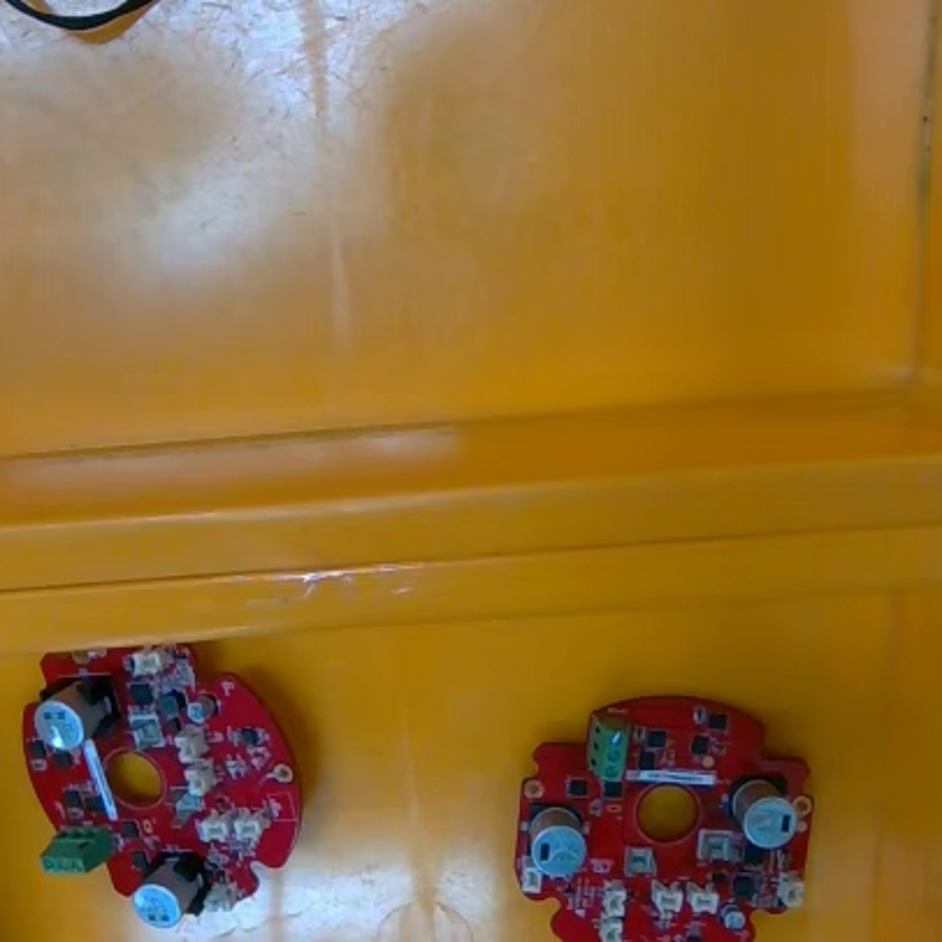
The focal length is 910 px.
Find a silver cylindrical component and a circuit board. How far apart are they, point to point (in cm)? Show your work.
Silver cylindrical component: pixel (553, 843), depth ~ 26.4 cm
Circuit board: pixel (662, 831), depth ~ 28.6 cm
Difference across the image ~ 3.5 cm
Depth difference = 28.6 - 26.4 = 2.2 cm
Total distance = sqrt(difference across the image**2 + depth difference**2) = sqrt(3.5**2 + 2.2**2) = 4.1 cm
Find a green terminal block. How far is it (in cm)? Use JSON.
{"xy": [66, 852], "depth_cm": 27.9}
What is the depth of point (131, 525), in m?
0.196
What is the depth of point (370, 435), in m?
0.250
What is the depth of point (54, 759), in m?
0.280
